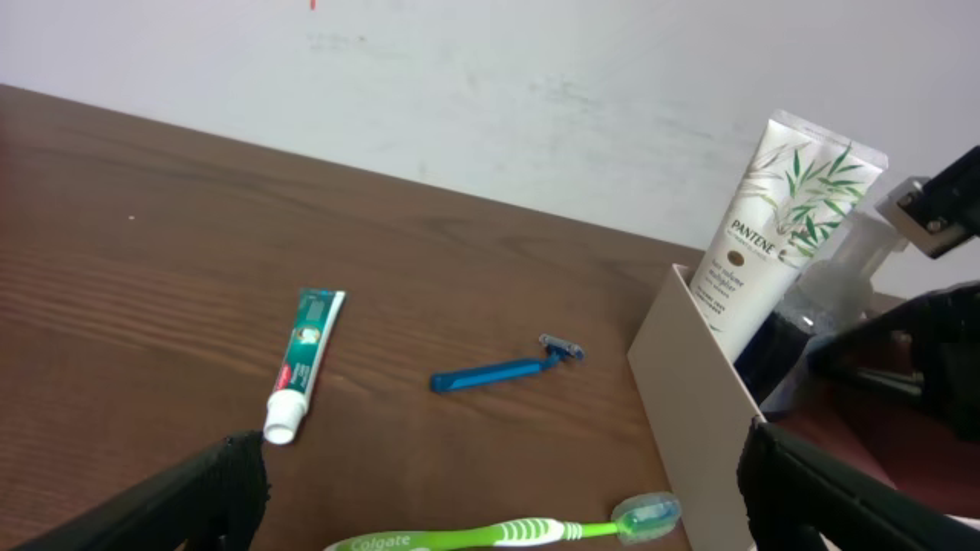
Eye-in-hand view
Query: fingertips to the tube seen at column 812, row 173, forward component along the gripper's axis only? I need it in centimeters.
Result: 20.4 cm
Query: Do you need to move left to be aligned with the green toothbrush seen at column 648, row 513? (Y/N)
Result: N
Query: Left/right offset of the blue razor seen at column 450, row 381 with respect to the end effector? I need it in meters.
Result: left 0.028 m
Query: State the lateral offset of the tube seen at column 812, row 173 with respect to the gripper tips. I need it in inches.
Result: right 7.0 in
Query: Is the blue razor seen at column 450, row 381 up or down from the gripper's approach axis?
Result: down
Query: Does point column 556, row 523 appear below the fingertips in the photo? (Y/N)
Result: Y
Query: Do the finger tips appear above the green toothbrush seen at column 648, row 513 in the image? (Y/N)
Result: Y
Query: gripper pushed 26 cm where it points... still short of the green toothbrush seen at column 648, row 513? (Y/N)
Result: N
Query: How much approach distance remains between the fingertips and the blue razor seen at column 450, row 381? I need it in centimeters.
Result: 19.5 cm
